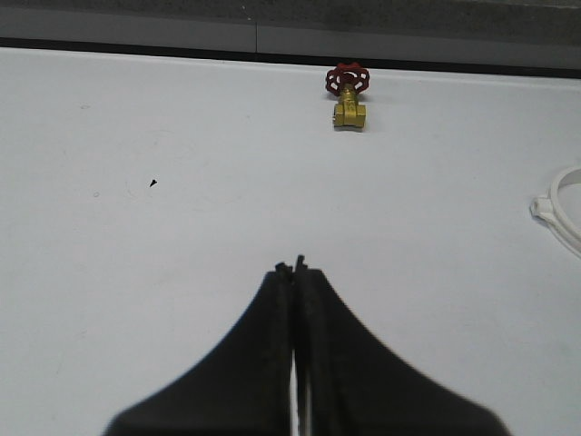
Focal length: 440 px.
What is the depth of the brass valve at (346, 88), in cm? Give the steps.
True size ≈ 7.2 cm
Edges: (345, 126), (348, 65)
Size in pixels = √((348 - 345)² + (126 - 65)²) = 61 px
Distance = focal length × true size / size in pixels = 440 × 7.2 / 61 = 51.9 cm
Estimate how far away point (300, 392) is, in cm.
10.2
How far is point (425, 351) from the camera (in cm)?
33.0
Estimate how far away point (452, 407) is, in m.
0.061
